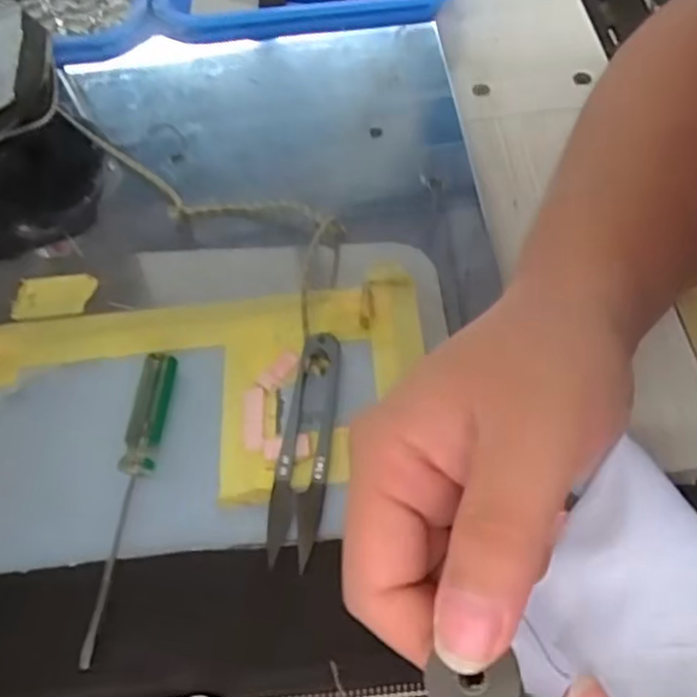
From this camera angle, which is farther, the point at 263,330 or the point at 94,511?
the point at 263,330

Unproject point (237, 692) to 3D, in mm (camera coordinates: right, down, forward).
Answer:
(-39, 124, 252)

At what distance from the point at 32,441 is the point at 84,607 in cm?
8.4

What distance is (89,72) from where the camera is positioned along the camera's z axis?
1.446 feet

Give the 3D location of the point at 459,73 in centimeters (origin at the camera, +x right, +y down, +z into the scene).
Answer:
(7.5, -18.6, 43.4)

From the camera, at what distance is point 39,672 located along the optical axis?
0.862 feet

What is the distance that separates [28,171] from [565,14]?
1.240 feet

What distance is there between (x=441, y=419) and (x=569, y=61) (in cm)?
34.4

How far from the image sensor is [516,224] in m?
0.385

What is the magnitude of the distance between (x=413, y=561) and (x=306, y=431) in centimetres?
12.1

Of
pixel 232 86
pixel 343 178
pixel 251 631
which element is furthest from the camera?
pixel 232 86

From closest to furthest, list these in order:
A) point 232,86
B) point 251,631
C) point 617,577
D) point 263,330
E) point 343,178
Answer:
1. point 617,577
2. point 251,631
3. point 263,330
4. point 343,178
5. point 232,86

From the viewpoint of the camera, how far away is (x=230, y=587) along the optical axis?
0.270m

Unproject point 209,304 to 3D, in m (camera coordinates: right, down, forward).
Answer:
(-0.070, -0.023, 0.344)

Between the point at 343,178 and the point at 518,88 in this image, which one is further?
the point at 518,88

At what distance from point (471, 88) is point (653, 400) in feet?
0.793

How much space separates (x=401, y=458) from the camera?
19.1 cm

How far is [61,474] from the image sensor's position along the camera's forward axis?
12.03 inches

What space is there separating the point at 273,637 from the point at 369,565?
9.3 centimetres

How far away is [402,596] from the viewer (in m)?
0.186

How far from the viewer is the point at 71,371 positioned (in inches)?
13.07

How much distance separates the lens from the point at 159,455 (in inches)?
12.03
